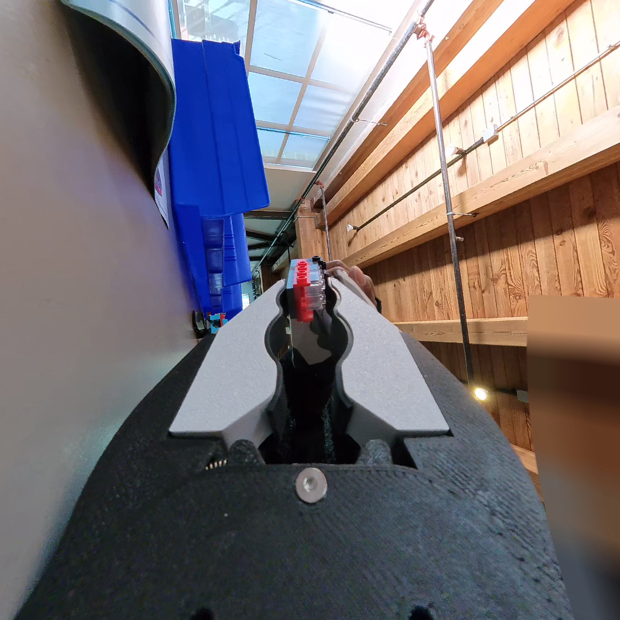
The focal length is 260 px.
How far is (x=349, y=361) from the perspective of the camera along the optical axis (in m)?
0.08

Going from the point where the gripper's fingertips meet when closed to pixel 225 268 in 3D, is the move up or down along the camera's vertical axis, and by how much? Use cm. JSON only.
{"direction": "up", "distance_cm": 6.0}

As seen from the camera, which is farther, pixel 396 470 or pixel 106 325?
pixel 106 325

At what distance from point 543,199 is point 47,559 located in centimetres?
296.0

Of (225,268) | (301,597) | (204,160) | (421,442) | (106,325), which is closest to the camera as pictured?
(301,597)

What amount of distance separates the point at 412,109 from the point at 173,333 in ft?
12.24

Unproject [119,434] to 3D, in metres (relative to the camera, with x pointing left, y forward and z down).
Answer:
(0.046, 0.063, 0.030)

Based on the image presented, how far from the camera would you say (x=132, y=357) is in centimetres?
10.9

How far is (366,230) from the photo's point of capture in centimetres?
445.1

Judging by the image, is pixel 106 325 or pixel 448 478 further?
pixel 106 325

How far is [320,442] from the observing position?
0.21 m

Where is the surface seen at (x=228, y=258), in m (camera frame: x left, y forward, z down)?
(0.151, 0.482, -0.096)

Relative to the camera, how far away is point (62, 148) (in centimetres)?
6.9

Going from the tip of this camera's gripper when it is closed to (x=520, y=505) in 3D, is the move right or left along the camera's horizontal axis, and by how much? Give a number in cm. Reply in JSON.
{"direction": "right", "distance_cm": 4.1}

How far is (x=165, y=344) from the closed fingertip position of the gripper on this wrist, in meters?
0.11

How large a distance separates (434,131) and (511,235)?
1.60m

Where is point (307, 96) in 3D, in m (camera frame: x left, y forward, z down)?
(0.030, 3.203, -2.626)

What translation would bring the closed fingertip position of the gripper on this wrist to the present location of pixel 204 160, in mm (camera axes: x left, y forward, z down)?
(123, 150, -158)

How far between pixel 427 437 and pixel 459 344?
339.6 centimetres

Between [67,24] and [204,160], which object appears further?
[204,160]

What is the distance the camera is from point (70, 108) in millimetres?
75

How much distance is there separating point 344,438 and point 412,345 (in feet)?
0.61

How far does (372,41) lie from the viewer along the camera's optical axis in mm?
2610

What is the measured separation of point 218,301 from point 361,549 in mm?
572

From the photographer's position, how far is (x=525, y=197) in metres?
2.14

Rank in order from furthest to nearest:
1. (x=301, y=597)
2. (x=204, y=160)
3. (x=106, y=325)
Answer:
(x=204, y=160), (x=106, y=325), (x=301, y=597)

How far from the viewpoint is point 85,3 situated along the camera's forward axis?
7.6 cm
